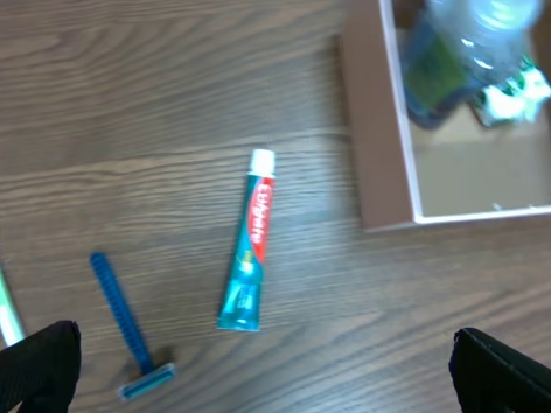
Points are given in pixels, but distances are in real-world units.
* **the spot at pixel 534,328 → the spot at pixel 90,355 length:** 36.9 cm
* **the spot at pixel 103,113 → the spot at pixel 281,334 length:** 24.1 cm
* **the spot at pixel 485,100 → the spot at pixel 287,375 length:** 28.2 cm
* **estimated depth of the spot at pixel 287,375:** 30.6 cm
* **the spot at pixel 103,113 depth estimate:** 32.3 cm
* **camera depth of the spot at pixel 534,328:** 32.4 cm
* **the spot at pixel 90,355 depth from viewpoint:** 29.7 cm
